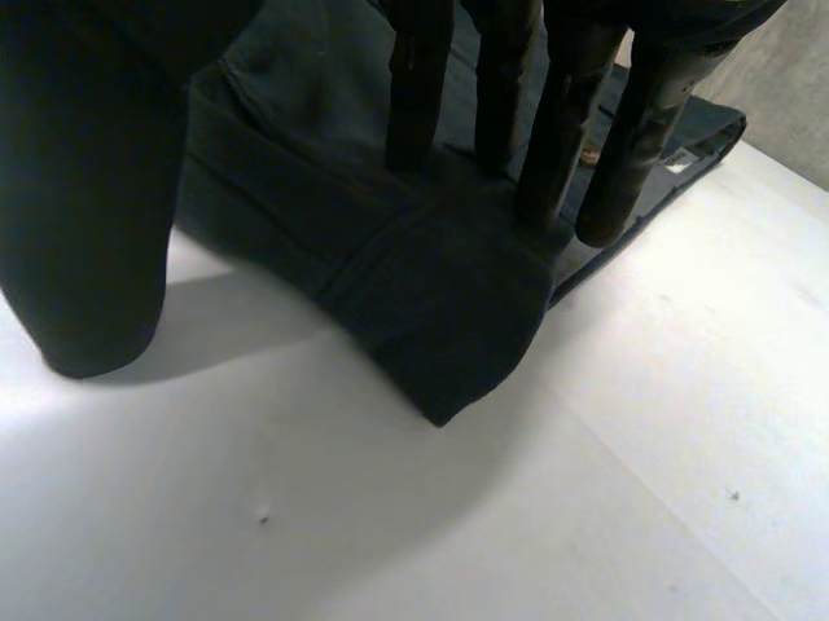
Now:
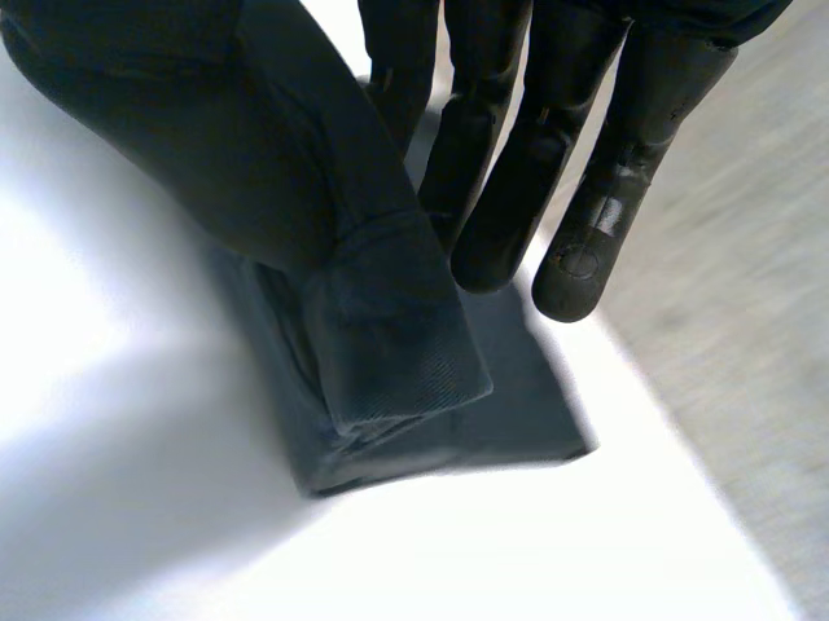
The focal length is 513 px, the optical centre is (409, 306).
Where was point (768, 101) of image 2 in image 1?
out of view
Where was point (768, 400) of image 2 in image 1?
out of view
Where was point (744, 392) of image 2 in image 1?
out of view
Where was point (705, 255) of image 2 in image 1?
out of view
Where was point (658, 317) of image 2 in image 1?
out of view
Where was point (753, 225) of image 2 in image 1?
out of view
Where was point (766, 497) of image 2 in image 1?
out of view
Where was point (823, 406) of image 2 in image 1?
out of view
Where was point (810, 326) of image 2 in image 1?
out of view
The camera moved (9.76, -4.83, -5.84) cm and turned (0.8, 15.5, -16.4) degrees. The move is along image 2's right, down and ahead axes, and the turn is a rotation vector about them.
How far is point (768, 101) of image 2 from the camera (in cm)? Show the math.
Match in image 1: out of view, so can't triangulate
Estimated depth ≈ 51.5 cm
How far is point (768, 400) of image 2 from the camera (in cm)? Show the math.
Match in image 1: out of view, so can't triangulate
Estimated depth ≈ 53.0 cm
